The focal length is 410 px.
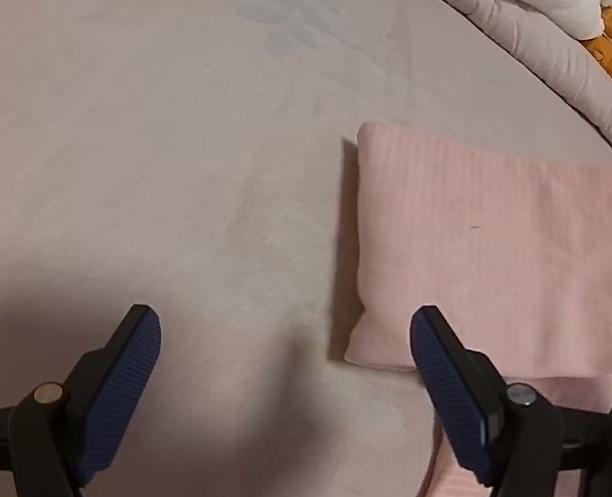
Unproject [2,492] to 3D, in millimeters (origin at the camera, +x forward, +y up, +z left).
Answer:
(94, -91, 104)

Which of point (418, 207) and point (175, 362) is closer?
point (175, 362)

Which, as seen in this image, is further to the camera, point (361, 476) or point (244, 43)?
point (244, 43)

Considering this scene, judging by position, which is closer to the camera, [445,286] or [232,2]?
[445,286]

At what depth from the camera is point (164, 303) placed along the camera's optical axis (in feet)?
0.51

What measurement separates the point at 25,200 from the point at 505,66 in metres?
0.52

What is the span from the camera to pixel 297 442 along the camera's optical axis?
152 millimetres

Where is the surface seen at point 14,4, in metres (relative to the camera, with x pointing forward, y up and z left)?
(0.176, 0.152, 0.189)

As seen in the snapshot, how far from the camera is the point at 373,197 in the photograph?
0.20 metres

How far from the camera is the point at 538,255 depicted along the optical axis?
0.20 m

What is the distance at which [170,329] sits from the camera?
0.494 feet

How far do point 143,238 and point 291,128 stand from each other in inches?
4.31

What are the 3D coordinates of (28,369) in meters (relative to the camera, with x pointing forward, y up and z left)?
(0.118, -0.047, 0.100)

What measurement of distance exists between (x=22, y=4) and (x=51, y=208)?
0.16m

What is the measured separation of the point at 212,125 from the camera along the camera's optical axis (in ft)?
0.66

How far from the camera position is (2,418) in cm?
6.5

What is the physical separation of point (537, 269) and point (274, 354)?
0.14 metres

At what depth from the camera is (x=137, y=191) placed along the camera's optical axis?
0.554 ft

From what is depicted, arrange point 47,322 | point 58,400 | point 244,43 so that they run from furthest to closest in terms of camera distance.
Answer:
1. point 244,43
2. point 47,322
3. point 58,400

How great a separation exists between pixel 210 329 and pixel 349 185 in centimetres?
11.4

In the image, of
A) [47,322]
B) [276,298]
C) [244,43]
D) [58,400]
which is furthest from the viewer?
[244,43]

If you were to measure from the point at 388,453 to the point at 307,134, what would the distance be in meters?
0.17

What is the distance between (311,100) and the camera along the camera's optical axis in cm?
24.4
